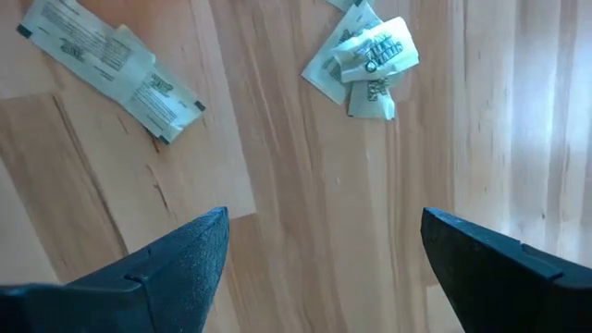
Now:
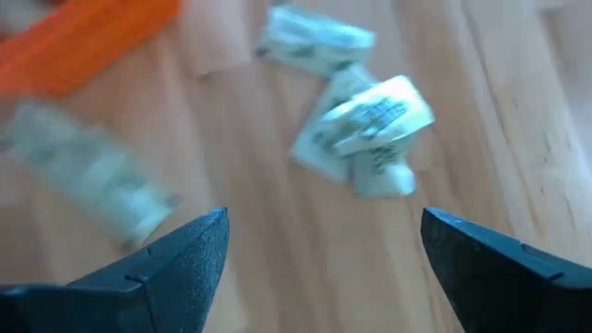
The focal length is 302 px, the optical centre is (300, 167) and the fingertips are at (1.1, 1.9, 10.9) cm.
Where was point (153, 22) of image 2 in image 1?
out of view
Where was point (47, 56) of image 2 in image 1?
out of view
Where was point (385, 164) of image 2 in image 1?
[377, 93]
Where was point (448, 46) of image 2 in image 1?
out of view
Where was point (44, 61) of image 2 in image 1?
out of view
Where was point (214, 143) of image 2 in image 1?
[238, 57]
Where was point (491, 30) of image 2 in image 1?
out of view
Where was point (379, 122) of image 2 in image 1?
[380, 58]
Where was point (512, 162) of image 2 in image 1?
[465, 102]
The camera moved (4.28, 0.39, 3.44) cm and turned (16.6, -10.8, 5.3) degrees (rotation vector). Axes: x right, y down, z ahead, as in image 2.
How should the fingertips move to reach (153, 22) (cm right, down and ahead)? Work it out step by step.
In image 1: out of view, so can't triangulate
Estimated depth ≈ 15.7 cm
Right of the camera ≈ -7.8 cm
Down from the camera ≈ -7.6 cm
Offset = (right, down, depth) − fingertips = (-7.8, -7.6, 15.7) − (1.1, 1.9, 10.9) = (-8.9, -9.5, 4.8) cm
Between the fingers? no
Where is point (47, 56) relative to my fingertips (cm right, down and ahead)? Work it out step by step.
In image 1: out of view, so can't triangulate
Estimated depth ≈ 12.4 cm
Right of the camera ≈ -10.6 cm
Down from the camera ≈ -4.6 cm
Offset = (right, down, depth) − fingertips = (-10.6, -4.6, 12.4) − (1.1, 1.9, 10.9) = (-11.7, -6.5, 1.5) cm
Between the fingers? no
